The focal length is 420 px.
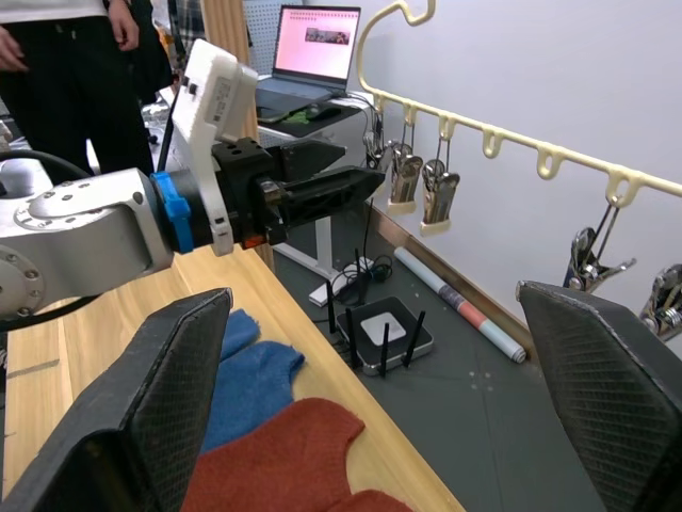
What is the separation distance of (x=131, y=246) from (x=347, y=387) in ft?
0.775

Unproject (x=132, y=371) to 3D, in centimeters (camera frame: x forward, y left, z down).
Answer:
(6.5, 3.3, 1.9)

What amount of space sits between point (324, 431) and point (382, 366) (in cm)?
80.5

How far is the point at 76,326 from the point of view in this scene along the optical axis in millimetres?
439

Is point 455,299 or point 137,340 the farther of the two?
point 455,299

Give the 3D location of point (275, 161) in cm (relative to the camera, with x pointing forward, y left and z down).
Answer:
(24.8, 3.8, -5.5)

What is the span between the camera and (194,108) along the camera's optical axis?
7.78 inches

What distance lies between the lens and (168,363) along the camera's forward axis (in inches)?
2.68

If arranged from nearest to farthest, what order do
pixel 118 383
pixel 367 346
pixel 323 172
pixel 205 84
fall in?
pixel 118 383
pixel 205 84
pixel 323 172
pixel 367 346

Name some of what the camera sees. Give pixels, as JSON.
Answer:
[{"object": "person", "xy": [75, 75]}]

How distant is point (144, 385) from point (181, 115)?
177mm

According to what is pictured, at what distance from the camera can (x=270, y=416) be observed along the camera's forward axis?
0.347 metres

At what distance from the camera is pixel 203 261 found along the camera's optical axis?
51.9 centimetres

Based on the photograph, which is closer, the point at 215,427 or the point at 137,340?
the point at 137,340

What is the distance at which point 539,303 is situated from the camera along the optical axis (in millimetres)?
97

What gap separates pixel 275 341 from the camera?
0.410 m

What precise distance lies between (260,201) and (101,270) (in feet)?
0.294

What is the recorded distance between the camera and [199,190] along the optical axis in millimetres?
218
